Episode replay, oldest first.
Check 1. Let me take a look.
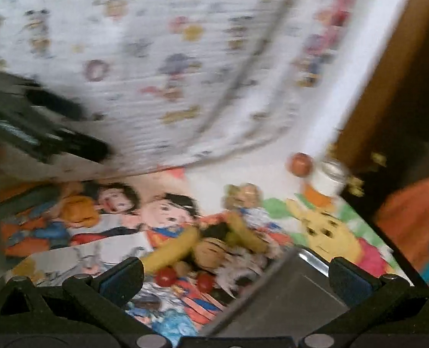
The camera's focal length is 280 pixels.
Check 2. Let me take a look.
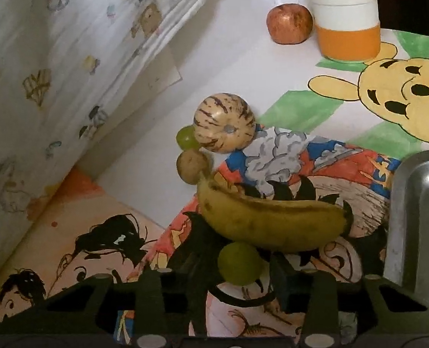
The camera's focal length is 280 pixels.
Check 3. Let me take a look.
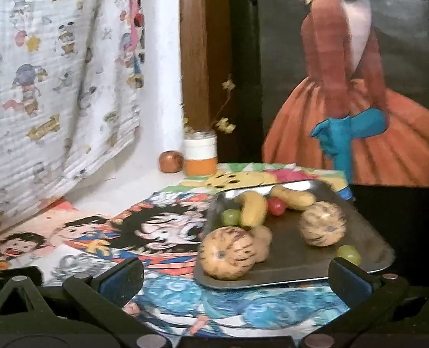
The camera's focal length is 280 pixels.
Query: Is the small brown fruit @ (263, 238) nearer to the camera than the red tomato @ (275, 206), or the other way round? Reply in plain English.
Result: The closer one is the small brown fruit.
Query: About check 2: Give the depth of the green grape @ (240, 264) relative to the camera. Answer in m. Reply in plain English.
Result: Around 0.153m.
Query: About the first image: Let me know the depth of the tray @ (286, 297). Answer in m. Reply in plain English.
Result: Close to 0.424m.
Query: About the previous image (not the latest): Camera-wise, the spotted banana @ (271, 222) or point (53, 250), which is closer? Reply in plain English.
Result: The spotted banana @ (271, 222).
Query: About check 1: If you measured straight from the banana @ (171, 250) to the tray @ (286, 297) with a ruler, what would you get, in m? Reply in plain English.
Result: That's roughly 0.200m.
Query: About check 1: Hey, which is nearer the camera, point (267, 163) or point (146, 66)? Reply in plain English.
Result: Point (146, 66) is nearer the lens.
